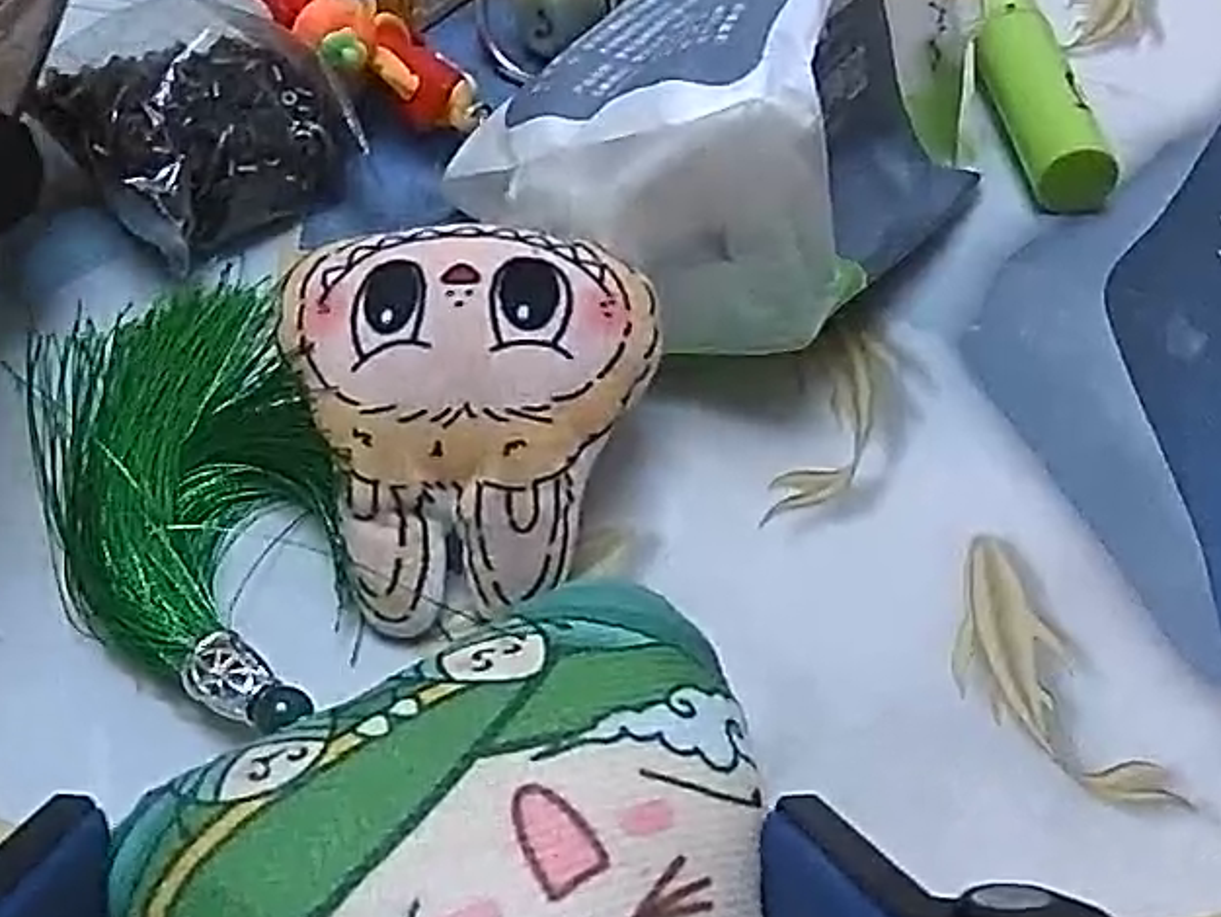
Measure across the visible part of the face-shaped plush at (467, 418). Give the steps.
True span ≈ 4.5 cm
Opposite edges: (331, 454), (653, 369)
Apparent span = √((653 − 331)² + (454 − 369)²) = 333 px
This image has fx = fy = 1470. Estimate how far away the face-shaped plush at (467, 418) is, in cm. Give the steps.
Distance = focal length × true span / apparent span = 1470 × 4.5 / 333 = 19.9 cm
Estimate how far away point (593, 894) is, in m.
0.125
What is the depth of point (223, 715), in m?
0.197
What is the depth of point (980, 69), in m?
0.261
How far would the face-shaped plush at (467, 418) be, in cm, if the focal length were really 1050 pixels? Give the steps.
Distance = focal length × true span / apparent span = 1050 × 4.5 / 333 = 14.2 cm
